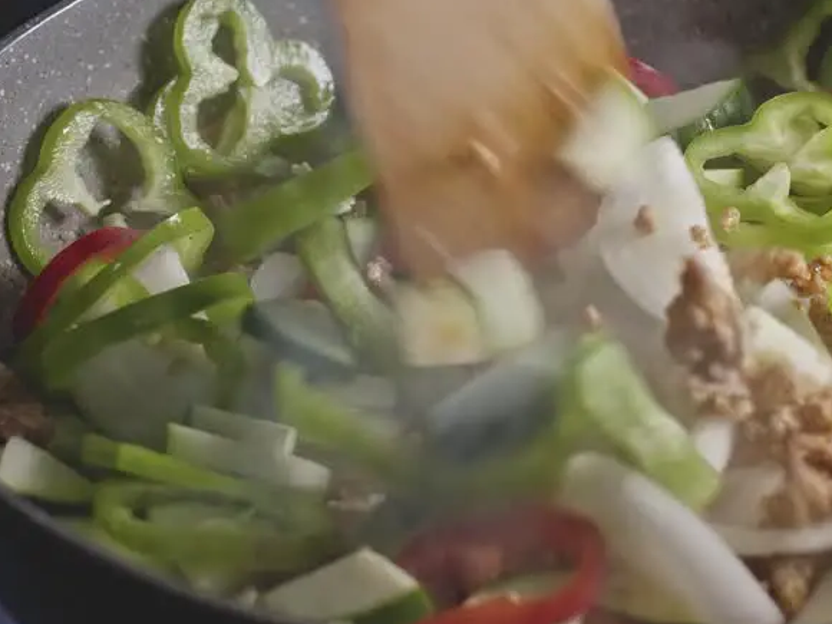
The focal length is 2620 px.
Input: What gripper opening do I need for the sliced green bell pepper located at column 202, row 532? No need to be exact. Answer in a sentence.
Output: My estimate is 13 millimeters.
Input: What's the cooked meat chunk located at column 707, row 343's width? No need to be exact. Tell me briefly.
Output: Somewhere near 14 millimeters.
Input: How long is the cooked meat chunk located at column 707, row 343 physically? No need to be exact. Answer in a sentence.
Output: It's about 31 millimeters long.
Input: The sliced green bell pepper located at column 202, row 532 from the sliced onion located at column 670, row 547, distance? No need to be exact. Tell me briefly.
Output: Close to 83 millimeters.
